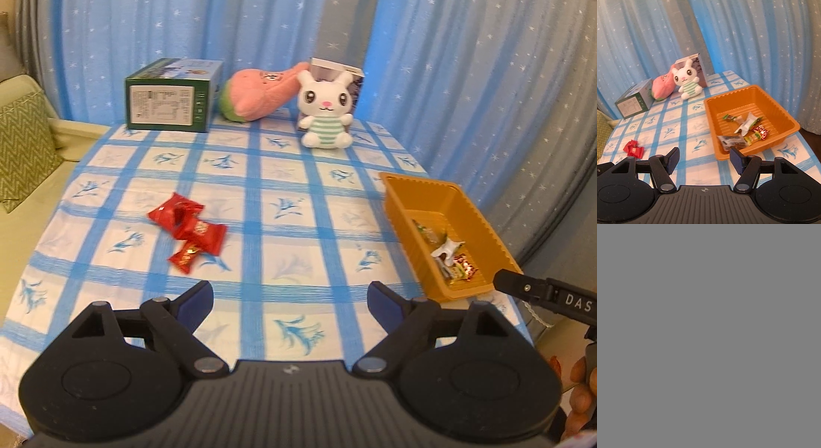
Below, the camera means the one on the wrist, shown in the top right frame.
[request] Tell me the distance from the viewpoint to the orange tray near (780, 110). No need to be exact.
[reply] ~316 millimetres
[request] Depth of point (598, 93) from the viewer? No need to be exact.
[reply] ~1081 millimetres
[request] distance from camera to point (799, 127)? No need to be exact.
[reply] ~247 millimetres
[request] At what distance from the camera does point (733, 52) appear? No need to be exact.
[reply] ~785 millimetres
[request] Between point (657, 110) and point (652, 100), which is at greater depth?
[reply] Point (652, 100)
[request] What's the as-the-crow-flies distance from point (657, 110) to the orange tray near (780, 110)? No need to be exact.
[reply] ~570 millimetres
